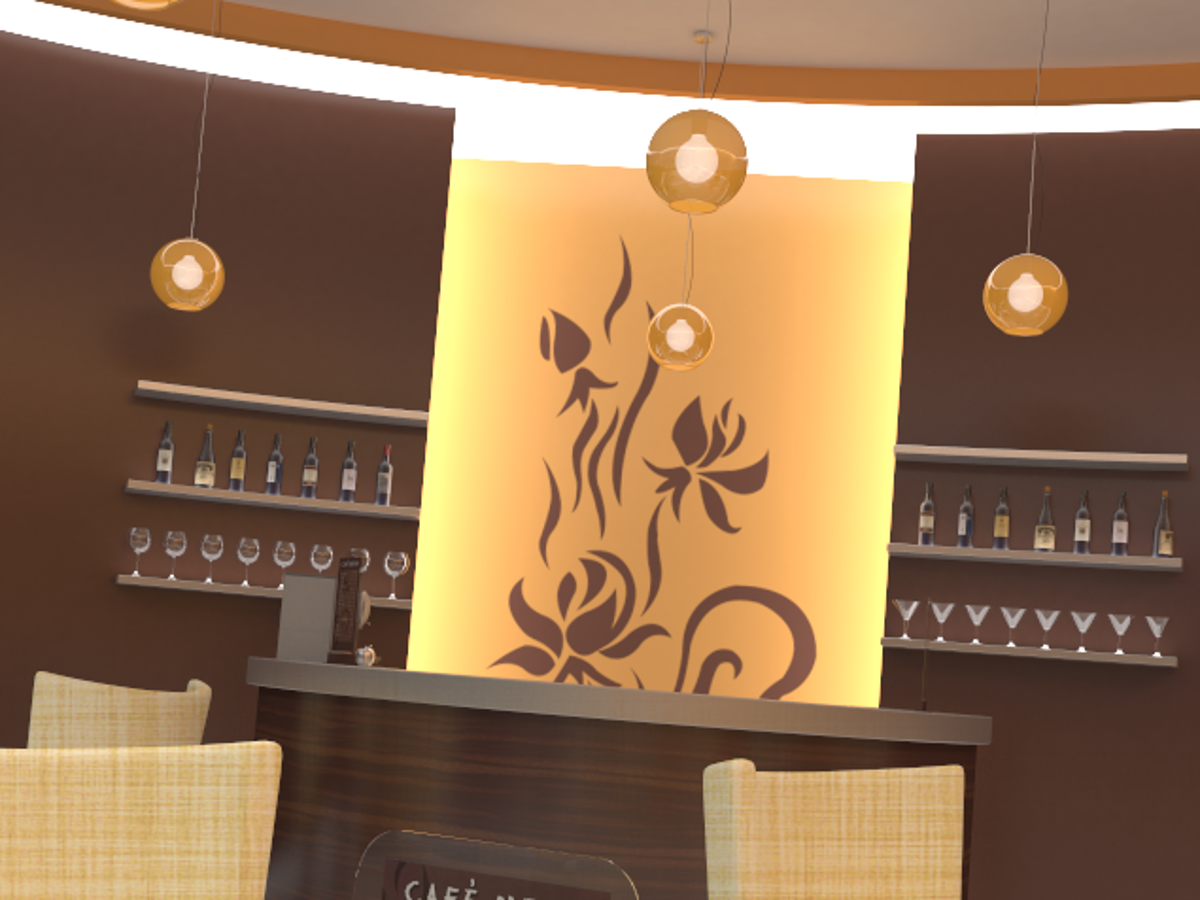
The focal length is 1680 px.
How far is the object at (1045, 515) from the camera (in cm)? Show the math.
Edges: (1047, 486), (1042, 552)
Physical size ≈ 29.4 cm
Size in pixels = √((1047 - 1042)² + (552 - 486)²) = 66 px
Depth = focal length · physical size / size in pixels = 1680 · 29.4 / 66 = 748.4 cm
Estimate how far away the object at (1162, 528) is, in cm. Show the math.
Edges: (1164, 491), (1163, 558)
Physical size ≈ 29.2 cm
Size in pixels = √((1164 - 1163)² + (558 - 491)²) = 67 px
Depth = focal length · physical size / size in pixels = 1680 · 29.2 / 67 = 732.2 cm
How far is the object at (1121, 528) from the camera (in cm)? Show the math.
Edges: (1122, 493), (1119, 556)
Physical size ≈ 27.7 cm
Size in pixels = √((1122 - 1119)² + (556 - 493)²) = 63 px
Depth = focal length · physical size / size in pixels = 1680 · 27.7 / 63 = 738.7 cm
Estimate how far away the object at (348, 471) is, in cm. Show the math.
Edges: (352, 441), (346, 502)
Physical size ≈ 28.7 cm
Size in pixels = √((352 - 346)² + (502 - 441)²) = 61 px
Depth = focal length · physical size / size in pixels = 1680 · 28.7 / 61 = 790.4 cm
